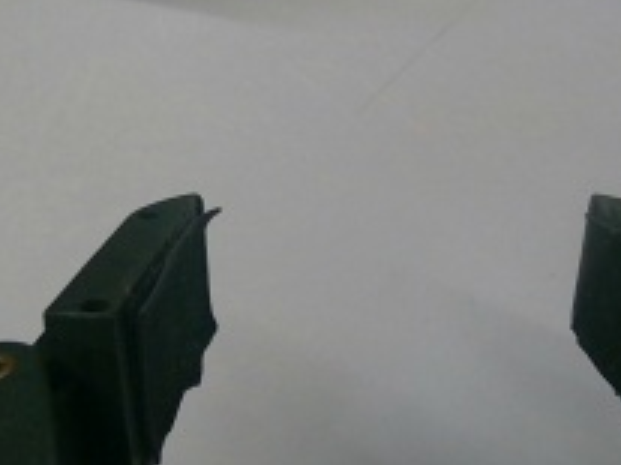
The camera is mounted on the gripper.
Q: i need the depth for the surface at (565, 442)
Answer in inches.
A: 5.1 inches.
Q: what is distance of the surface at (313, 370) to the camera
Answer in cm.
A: 15.3 centimetres.
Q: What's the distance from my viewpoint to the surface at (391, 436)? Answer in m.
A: 0.138 metres.
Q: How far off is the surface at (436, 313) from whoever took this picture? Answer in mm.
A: 160 millimetres.
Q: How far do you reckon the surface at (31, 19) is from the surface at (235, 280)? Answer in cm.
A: 23.9 centimetres.
